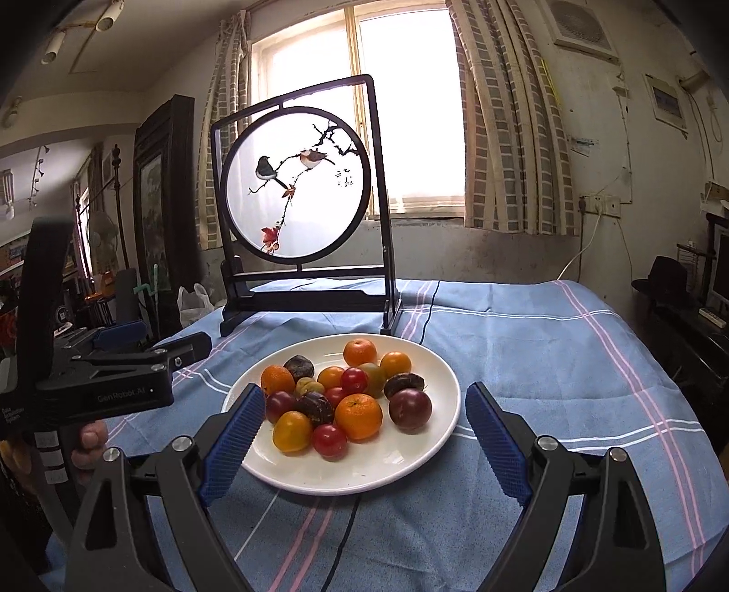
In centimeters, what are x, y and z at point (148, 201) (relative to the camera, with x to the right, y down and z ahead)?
(-140.6, -70.3, 130.4)

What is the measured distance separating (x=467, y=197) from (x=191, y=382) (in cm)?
93.8

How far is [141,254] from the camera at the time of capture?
1463 mm

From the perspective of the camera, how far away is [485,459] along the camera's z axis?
0.210 metres

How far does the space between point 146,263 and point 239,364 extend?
1.711 metres

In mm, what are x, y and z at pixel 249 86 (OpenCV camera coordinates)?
(-614, -1177, 1023)

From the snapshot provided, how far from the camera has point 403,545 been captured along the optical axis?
0.146m

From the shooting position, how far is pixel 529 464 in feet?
0.209

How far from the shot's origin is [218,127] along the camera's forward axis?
16.89 inches

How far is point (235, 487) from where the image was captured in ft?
0.659

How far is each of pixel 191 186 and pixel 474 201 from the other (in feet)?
5.056

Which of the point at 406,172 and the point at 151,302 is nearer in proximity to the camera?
the point at 406,172

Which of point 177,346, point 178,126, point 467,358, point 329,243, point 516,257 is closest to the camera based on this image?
point 177,346

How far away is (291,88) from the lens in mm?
1048

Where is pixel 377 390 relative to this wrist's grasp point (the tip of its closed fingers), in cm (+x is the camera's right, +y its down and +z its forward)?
(1.0, 5.1, 17.0)

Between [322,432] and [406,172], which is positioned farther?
[406,172]

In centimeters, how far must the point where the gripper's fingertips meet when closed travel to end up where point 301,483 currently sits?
13.8

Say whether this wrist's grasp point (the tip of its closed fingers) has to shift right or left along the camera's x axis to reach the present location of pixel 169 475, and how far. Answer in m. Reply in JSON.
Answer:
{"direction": "left", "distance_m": 0.056}

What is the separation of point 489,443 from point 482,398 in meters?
0.019

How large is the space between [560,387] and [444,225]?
898 mm

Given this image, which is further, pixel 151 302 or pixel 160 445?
pixel 151 302

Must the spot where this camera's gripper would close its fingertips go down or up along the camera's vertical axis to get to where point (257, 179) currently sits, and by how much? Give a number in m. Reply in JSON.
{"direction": "up", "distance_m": 0.283}

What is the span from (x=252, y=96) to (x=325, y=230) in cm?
126.5

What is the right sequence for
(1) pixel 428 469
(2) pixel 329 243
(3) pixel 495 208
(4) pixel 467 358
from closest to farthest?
(1) pixel 428 469 → (4) pixel 467 358 → (2) pixel 329 243 → (3) pixel 495 208

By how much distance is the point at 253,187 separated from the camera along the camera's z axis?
0.464 m

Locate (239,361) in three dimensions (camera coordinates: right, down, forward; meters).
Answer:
(-0.205, 0.083, 0.416)

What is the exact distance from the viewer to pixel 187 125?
115.3 cm
